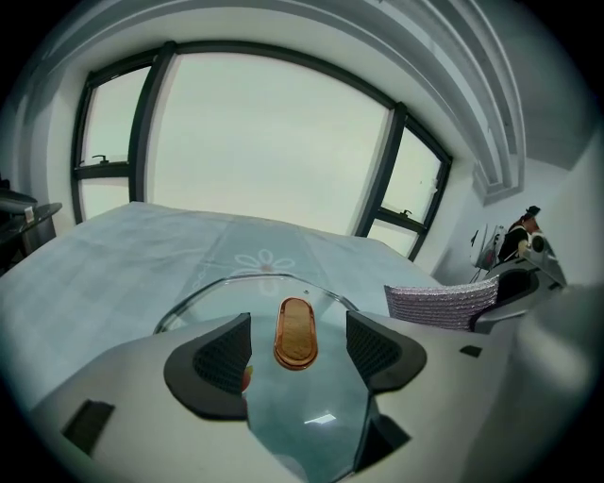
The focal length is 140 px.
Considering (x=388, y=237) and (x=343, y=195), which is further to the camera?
(x=388, y=237)

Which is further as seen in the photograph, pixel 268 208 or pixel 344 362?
pixel 268 208

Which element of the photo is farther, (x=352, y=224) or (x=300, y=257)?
(x=352, y=224)

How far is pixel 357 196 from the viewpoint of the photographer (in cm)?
104.7

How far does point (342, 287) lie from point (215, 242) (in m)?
0.33

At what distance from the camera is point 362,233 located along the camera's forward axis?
3.529 ft

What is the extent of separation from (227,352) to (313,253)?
381mm

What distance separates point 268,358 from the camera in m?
0.14

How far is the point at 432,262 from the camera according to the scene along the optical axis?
118.3cm

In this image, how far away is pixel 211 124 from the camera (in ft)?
2.09

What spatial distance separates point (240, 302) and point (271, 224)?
414 mm

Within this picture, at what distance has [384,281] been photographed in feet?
1.23

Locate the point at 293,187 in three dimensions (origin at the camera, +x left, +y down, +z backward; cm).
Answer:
(5.9, -37.6, -92.1)

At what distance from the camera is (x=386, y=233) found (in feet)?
3.93

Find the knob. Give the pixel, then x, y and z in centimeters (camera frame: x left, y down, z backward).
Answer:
(294, 333), at (0.6, 7.8, -11.0)

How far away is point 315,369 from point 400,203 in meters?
1.41

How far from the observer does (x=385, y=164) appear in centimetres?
87.5

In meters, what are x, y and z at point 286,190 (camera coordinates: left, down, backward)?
(0.103, -0.356, -0.921)
